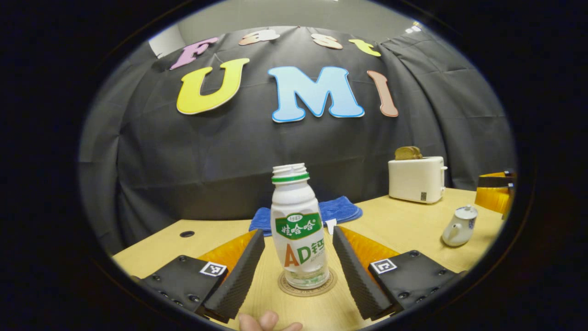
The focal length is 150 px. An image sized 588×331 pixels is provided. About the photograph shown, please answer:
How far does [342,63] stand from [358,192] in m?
0.72

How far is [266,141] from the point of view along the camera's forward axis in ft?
1.64

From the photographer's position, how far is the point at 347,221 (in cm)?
40.4

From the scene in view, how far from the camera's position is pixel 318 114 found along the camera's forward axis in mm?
512

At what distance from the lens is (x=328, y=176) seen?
540mm

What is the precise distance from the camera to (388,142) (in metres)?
0.58

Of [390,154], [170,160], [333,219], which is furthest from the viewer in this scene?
[390,154]

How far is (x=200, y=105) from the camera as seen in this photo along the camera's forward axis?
458mm

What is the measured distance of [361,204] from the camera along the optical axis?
1.750 ft

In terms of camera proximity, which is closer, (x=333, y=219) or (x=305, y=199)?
(x=305, y=199)

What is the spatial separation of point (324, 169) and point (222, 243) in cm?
44.2

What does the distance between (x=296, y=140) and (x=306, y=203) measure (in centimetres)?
41.2

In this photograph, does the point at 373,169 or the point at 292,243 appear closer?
the point at 292,243

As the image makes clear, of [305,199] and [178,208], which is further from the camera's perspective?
[178,208]

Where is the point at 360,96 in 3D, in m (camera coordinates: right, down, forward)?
(0.304, -0.376, 0.547)

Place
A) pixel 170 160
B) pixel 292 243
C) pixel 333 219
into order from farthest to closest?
pixel 170 160
pixel 333 219
pixel 292 243

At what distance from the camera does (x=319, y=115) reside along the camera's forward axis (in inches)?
20.18

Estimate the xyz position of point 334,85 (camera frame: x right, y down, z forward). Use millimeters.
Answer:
(174, -405, 517)

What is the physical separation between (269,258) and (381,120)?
0.73 meters

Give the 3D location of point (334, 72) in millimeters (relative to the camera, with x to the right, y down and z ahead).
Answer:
(183, -496, 517)

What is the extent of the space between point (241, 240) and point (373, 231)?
336mm

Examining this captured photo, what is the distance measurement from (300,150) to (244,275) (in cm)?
47.3

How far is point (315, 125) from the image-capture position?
1.700ft
